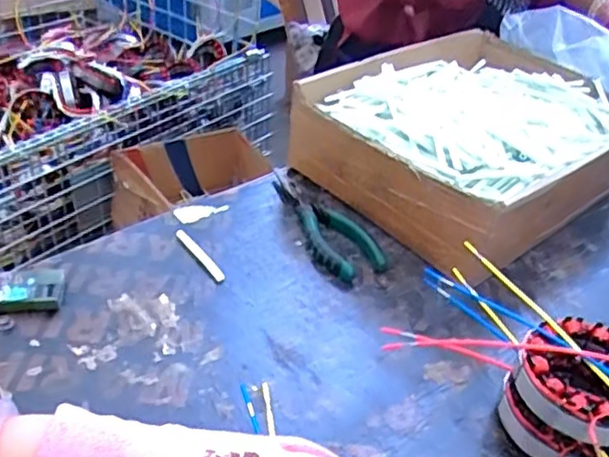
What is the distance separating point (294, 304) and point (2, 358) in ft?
0.670

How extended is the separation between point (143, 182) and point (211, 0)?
1.816 feet

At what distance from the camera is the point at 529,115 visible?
62.4 centimetres

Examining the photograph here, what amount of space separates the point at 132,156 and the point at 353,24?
1.489 ft

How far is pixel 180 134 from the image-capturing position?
1278mm

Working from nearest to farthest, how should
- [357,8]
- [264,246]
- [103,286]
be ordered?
[103,286], [264,246], [357,8]

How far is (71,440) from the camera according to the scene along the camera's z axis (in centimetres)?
28.9

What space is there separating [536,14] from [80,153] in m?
0.753

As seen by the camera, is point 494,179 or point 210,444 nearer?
point 210,444

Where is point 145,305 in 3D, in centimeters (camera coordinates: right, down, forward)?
(-11.8, 5.7, 48.7)

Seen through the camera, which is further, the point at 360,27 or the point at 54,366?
the point at 360,27

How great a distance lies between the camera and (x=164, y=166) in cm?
121.1

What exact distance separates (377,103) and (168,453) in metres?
0.389

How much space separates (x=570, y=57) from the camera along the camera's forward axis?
0.725 m

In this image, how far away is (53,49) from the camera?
1.298 m

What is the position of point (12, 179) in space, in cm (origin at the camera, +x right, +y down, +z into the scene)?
(-45.1, -7.6, 103.0)

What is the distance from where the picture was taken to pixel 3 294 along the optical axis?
0.471 m

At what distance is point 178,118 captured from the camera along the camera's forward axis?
127.1cm

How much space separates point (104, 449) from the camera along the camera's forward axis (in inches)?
11.43

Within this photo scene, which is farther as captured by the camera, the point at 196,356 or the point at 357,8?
the point at 357,8

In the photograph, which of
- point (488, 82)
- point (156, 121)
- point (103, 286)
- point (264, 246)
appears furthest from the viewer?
point (156, 121)

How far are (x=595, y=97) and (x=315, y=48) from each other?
0.558m

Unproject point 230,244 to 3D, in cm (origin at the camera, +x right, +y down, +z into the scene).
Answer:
(-6.4, 1.3, 56.3)
